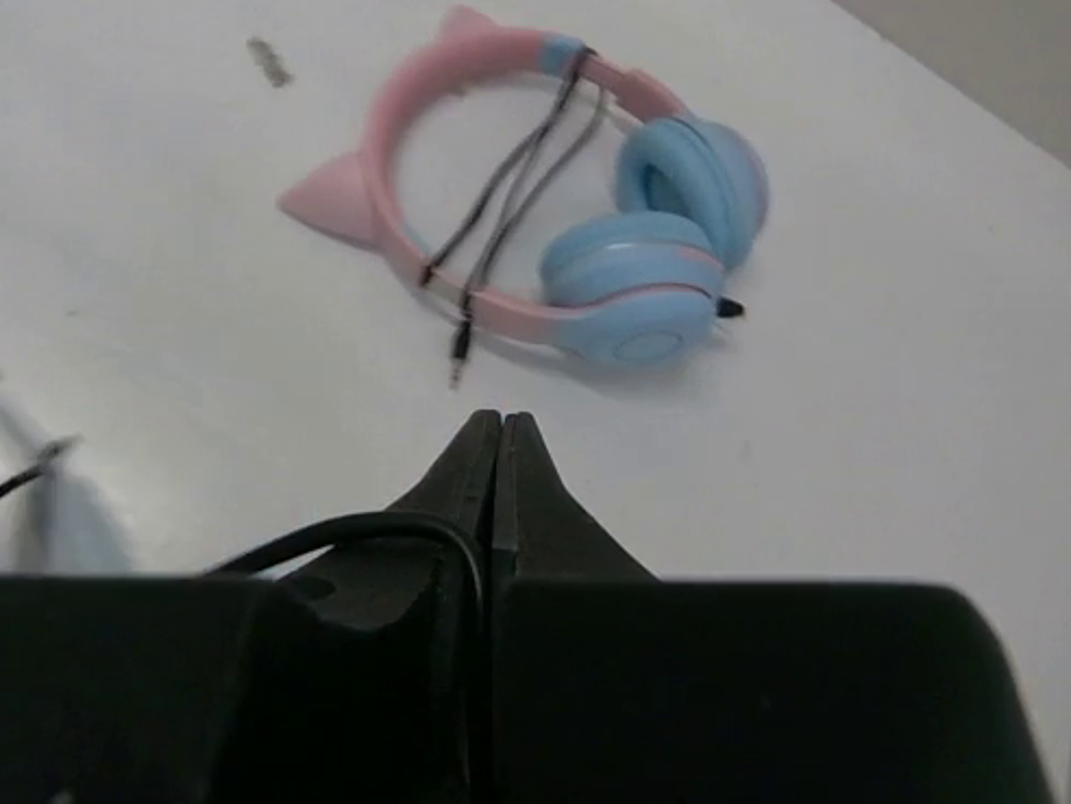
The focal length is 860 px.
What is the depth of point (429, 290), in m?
0.422
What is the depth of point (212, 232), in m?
0.396
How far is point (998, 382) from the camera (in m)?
0.534
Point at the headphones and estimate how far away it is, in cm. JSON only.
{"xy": [634, 277], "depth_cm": 38.0}
